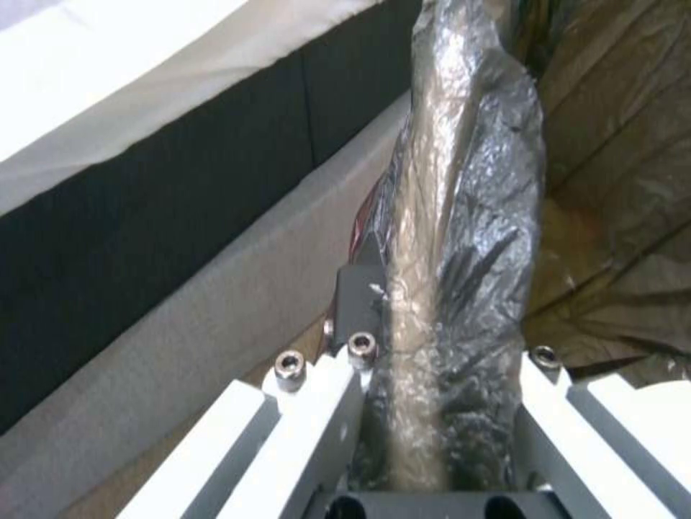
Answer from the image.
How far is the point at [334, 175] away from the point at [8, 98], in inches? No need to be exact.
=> 13 in
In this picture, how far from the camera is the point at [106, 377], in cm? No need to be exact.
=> 33 cm
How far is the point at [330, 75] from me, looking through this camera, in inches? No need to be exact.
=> 17 in
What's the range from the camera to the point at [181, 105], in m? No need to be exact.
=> 0.28 m
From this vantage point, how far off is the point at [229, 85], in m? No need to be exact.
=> 0.32 m
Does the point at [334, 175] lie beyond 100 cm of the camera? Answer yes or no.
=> No
